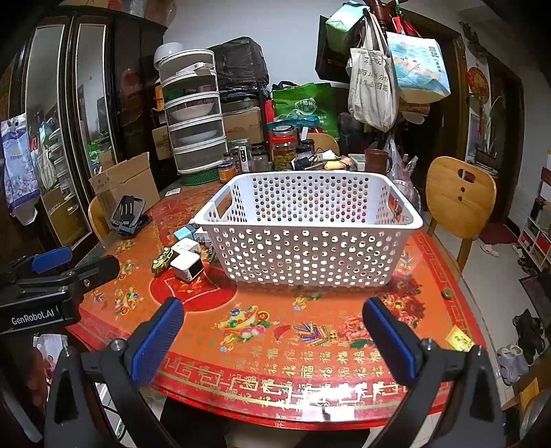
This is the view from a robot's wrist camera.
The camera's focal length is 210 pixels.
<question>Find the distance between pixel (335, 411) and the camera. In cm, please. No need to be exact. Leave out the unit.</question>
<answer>16</answer>
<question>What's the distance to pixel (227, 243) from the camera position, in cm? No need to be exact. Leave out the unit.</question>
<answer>29</answer>
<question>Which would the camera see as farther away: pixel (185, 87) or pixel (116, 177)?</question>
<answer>pixel (185, 87)</answer>
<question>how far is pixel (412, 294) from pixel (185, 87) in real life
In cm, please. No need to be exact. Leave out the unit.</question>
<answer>99</answer>
